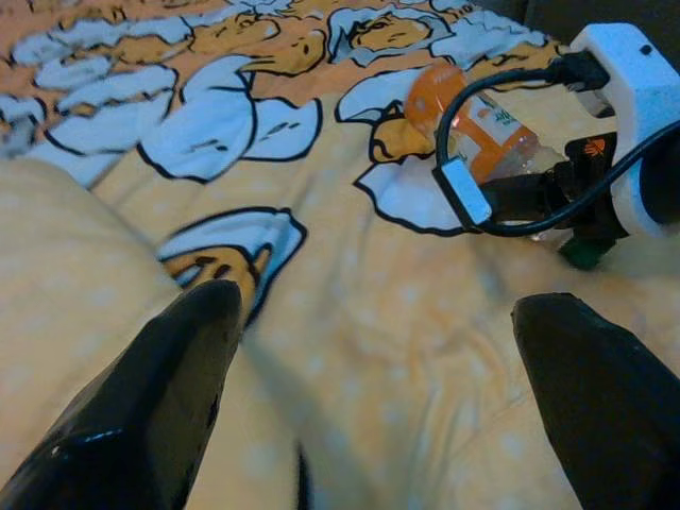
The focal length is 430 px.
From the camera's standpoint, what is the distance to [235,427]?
0.149 meters

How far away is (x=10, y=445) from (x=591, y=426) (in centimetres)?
18.5

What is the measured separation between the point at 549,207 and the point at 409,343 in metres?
0.113

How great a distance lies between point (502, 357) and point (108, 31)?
0.749 metres

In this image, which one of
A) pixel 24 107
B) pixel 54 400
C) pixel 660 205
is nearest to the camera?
pixel 54 400

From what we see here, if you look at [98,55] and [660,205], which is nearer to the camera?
[660,205]

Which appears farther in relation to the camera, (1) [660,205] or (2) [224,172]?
(2) [224,172]

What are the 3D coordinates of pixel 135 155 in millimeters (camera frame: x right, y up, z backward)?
(-181, 88, -372)

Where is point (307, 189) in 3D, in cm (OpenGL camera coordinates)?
(-2.8, 5.1, -33.1)

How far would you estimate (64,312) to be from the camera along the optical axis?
18.7 centimetres

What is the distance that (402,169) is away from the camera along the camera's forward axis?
35.4cm

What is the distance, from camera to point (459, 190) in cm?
19.0

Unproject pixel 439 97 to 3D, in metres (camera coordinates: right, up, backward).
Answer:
(0.071, 0.119, -0.321)

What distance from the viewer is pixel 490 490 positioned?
0.198m

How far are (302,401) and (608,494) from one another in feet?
0.552

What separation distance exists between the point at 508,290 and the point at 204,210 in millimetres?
213

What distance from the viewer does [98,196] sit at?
34.0 centimetres

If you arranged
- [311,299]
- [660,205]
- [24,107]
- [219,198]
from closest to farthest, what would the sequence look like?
[660,205] < [311,299] < [219,198] < [24,107]

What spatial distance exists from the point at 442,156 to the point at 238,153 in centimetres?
23.8

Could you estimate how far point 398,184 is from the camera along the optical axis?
1.118 feet

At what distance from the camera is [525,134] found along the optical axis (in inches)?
11.66

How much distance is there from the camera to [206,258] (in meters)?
0.265

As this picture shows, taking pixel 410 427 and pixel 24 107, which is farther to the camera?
pixel 24 107
